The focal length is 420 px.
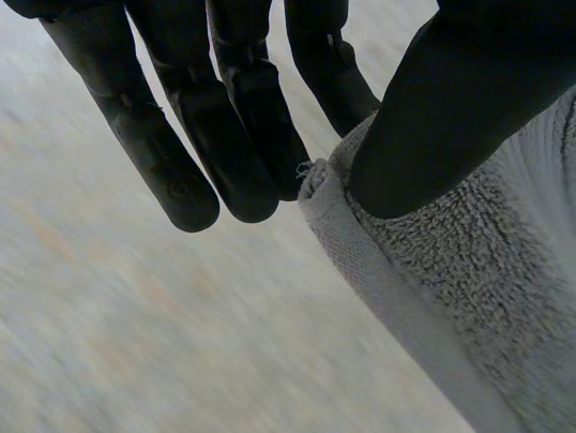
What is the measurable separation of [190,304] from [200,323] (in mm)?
27

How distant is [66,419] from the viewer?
0.52 meters

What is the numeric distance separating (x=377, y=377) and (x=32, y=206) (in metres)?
0.50

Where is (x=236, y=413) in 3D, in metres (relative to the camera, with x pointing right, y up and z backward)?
(-0.066, -0.250, -0.529)

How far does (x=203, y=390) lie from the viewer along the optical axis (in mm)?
531

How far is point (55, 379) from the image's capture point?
0.53m

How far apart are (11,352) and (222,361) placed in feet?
0.86

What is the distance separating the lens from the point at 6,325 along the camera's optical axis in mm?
531

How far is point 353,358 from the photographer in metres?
0.54

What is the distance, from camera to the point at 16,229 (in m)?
0.55

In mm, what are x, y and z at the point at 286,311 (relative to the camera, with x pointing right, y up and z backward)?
(-2, -124, -548)

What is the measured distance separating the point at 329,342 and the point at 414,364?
11.9 cm

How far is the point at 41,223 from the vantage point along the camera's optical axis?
1.801 feet

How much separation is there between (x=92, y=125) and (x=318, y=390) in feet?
1.50

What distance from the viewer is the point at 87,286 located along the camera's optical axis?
1.777ft

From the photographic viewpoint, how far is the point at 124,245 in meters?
0.55

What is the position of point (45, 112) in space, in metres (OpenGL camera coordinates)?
(-0.321, 0.138, -0.566)

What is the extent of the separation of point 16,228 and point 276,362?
37.7 cm
